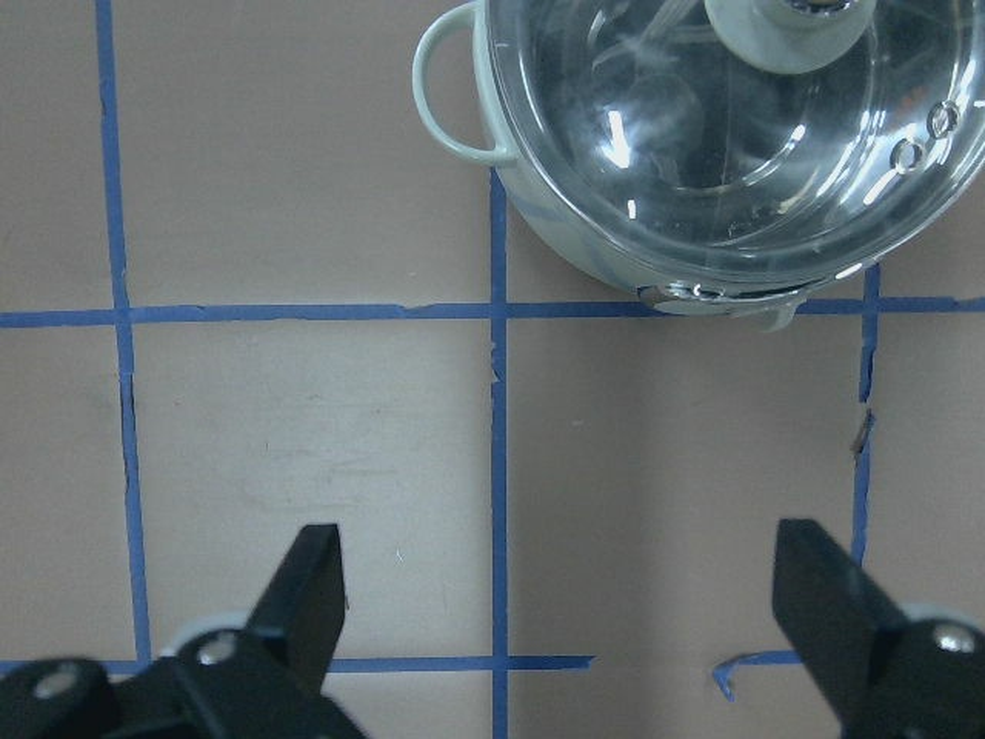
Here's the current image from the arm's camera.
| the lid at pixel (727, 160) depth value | 37.1 centimeters |
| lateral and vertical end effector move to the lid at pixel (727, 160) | 9.8 centimeters right, then 9.8 centimeters up |
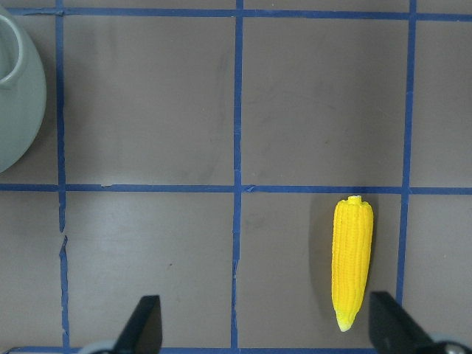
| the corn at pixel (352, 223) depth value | 43.9 centimeters |
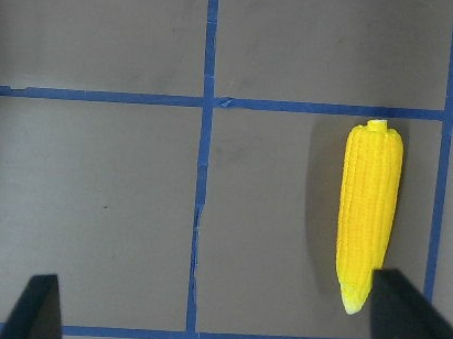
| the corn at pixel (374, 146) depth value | 45.7 centimeters |
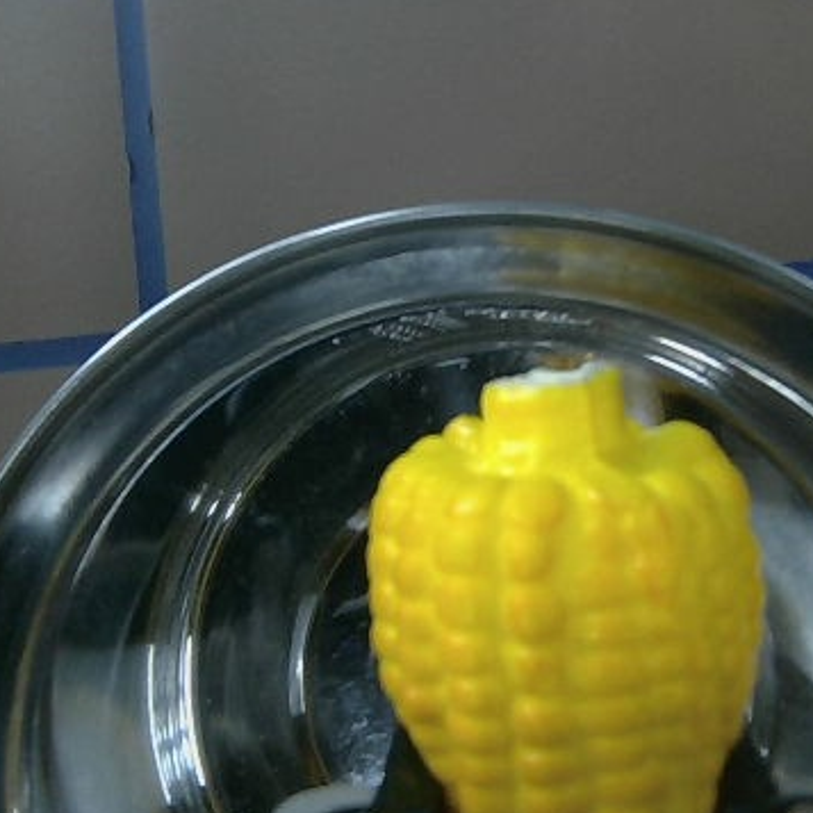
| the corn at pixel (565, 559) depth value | 10.8 centimeters |
